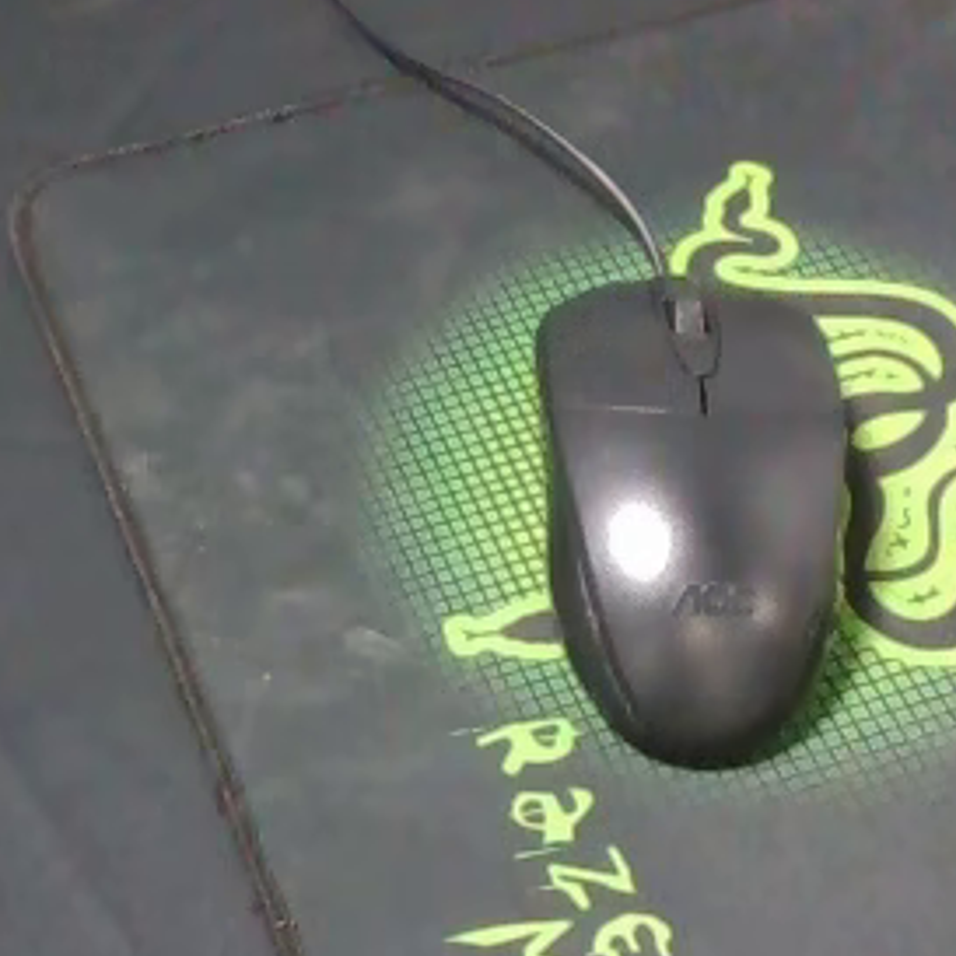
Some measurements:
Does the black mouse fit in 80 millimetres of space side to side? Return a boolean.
true
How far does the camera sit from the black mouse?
roughly 404 millimetres
